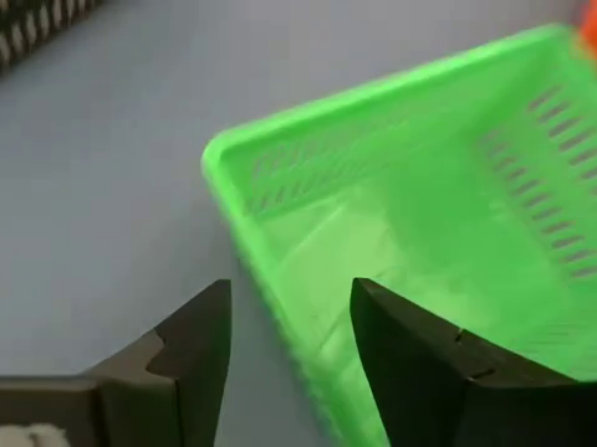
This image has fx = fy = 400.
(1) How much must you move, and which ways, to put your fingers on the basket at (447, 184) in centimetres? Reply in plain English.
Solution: 8cm to the right, 1cm up and 9cm forward in the hand's frame.
